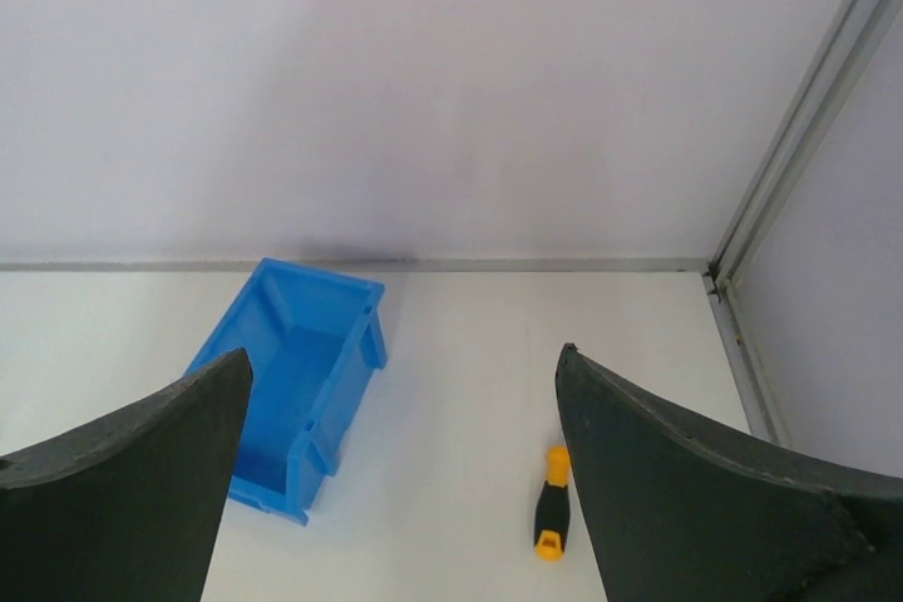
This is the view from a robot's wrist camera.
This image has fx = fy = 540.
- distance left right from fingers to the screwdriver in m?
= 0.136 right
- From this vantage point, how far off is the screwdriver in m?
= 0.499
